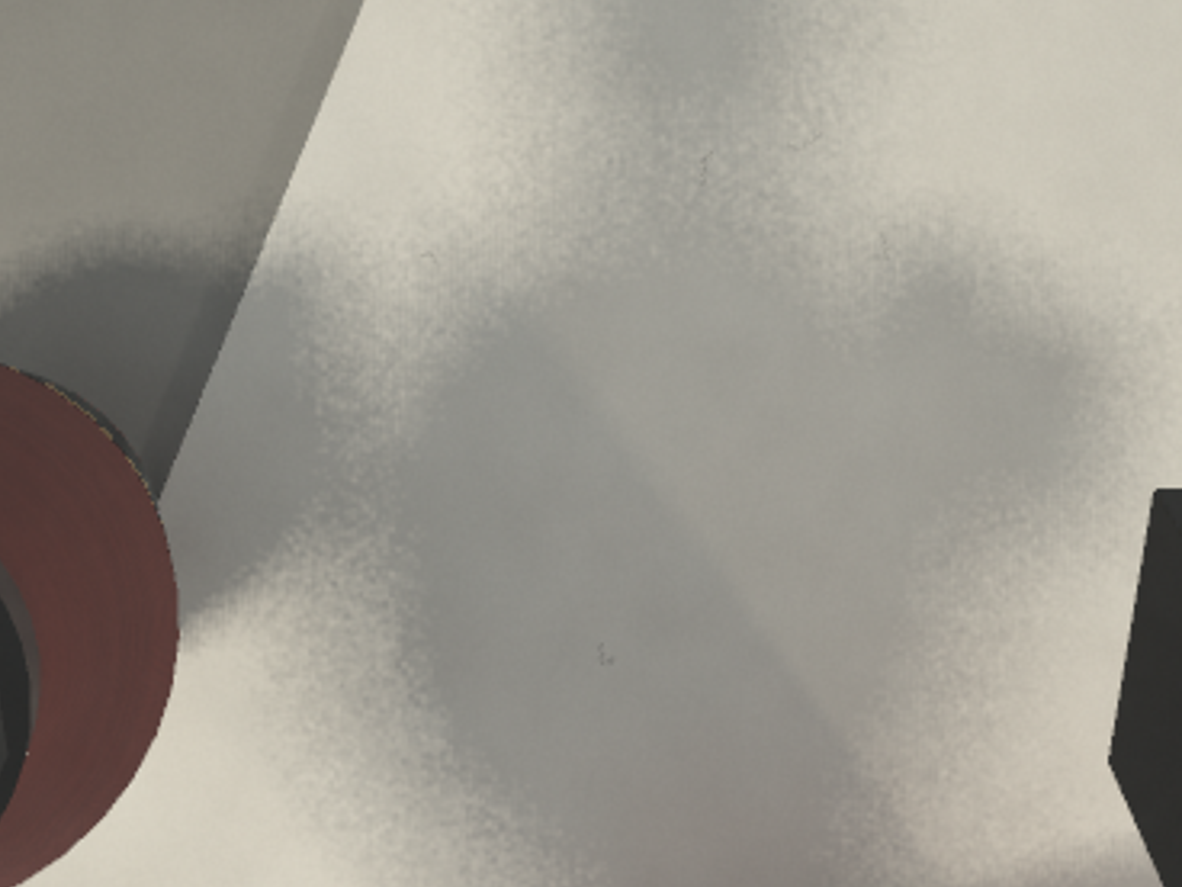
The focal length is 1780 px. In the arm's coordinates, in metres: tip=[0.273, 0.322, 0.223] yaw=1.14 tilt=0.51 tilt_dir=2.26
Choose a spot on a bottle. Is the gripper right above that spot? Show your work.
Bottle: pixel (24, 512)
Where the gripper would land: (302, 492)
Offset right in the image ~ -0.034 m
Offset up in the image ~ 0.004 m
Image right, in the arm's axes = (cos(yaw), sin(yaw)) = (cos(1.14), sin(1.14)) = (0.418, 0.909)
Image up, in the arm's axes = (-sin(yaw), cos(yaw)) = (-0.909, 0.418)
Move = offset right * image right + offset up * image up = -0.034 * (0.418, 0.909) + 0.004 * (-0.909, 0.418) = (-0.018, -0.029) m
Goal = tip + move = (0.273, 0.322) + (-0.018, -0.029) = (0.255, 0.293) m
Distance to move = sqrt((-0.018)**2 + (-0.029)**2) = 0.034 m
Lined up (within 0.02 m)? 0.034 >= 0.02, so no
